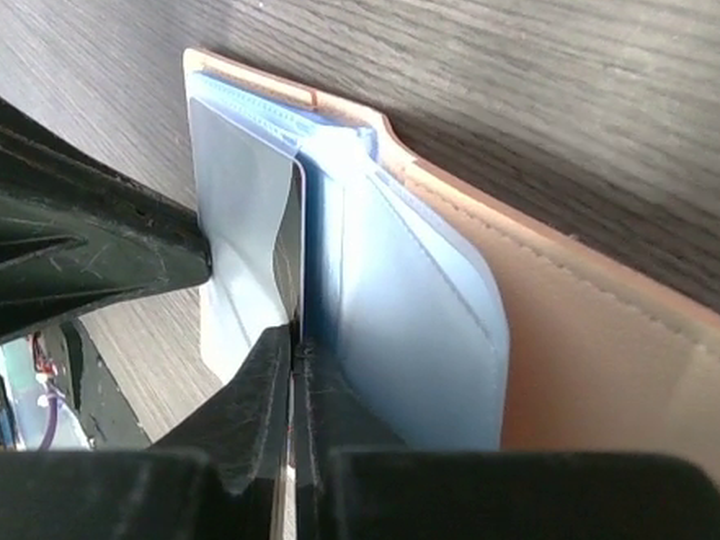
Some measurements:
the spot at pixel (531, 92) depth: 9.5 centimeters
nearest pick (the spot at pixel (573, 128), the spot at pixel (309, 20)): the spot at pixel (573, 128)
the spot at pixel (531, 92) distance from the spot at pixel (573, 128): 0.9 centimeters
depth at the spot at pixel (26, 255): 15.2 centimeters
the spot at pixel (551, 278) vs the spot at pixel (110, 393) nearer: the spot at pixel (551, 278)
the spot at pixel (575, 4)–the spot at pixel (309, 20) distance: 6.1 centimeters
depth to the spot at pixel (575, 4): 8.6 centimeters
